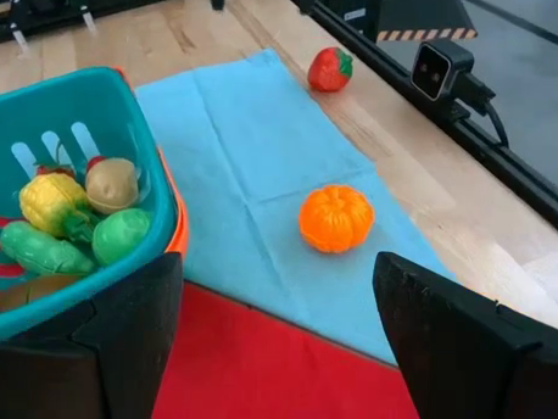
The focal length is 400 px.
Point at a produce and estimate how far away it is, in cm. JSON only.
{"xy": [48, 255], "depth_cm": 28.7}
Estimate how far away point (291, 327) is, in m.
0.257
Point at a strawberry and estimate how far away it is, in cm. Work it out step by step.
Pixel: (331, 65)
Edge pixels: (329, 48), (329, 91)
Apparent size = 91 - 48 = 43 px
Actual size ~ 4.4 cm
Depth = focal length * actual size / apparent size = 400 * 4.4 / 43 = 40.9 cm
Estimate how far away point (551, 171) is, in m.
1.406
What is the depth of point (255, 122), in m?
0.410
